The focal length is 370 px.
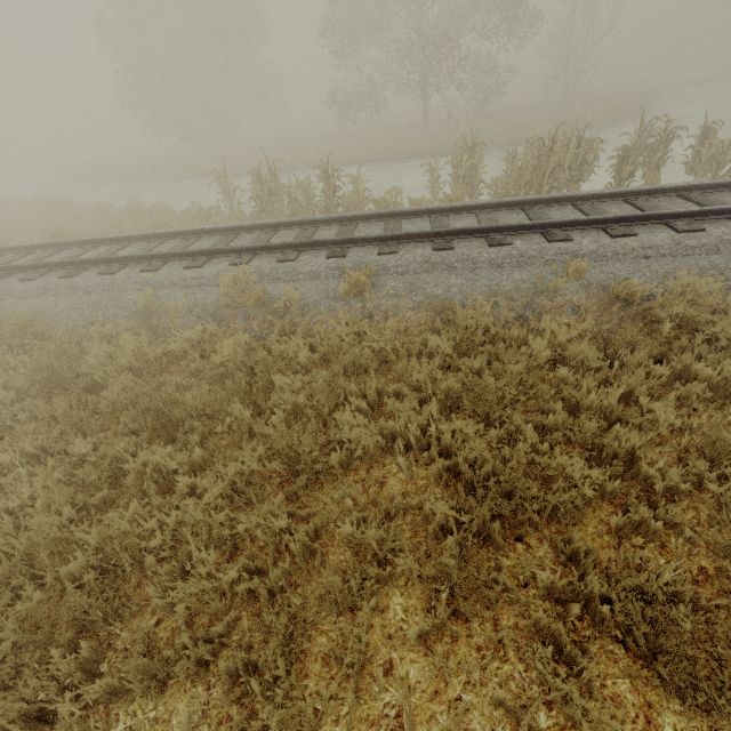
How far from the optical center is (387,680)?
8.16 feet

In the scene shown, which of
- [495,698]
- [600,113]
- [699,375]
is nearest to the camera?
[495,698]

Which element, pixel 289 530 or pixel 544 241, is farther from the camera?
pixel 544 241

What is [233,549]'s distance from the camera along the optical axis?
3.27 metres

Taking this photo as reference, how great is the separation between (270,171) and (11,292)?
23.5ft

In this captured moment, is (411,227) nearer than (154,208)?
Yes

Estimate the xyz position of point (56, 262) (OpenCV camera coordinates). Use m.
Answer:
(-6.87, -2.30, 8.13)

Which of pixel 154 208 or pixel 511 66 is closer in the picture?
pixel 154 208

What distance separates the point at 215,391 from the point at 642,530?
176 inches

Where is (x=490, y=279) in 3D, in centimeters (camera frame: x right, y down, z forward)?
(199, -137, 582)

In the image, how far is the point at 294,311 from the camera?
5.84 m

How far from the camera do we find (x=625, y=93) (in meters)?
27.2

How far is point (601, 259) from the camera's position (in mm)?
5867

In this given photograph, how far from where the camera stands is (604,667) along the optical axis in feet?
7.90

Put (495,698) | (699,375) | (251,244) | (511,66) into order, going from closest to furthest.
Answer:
(495,698), (699,375), (251,244), (511,66)

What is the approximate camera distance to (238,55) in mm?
26969

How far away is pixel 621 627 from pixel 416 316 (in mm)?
4111

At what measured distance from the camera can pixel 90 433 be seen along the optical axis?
4461 millimetres

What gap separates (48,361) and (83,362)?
0.39m

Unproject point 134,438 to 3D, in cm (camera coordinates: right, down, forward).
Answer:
(-271, 85, 429)

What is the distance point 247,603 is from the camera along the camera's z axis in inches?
113

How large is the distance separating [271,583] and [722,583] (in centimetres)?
326
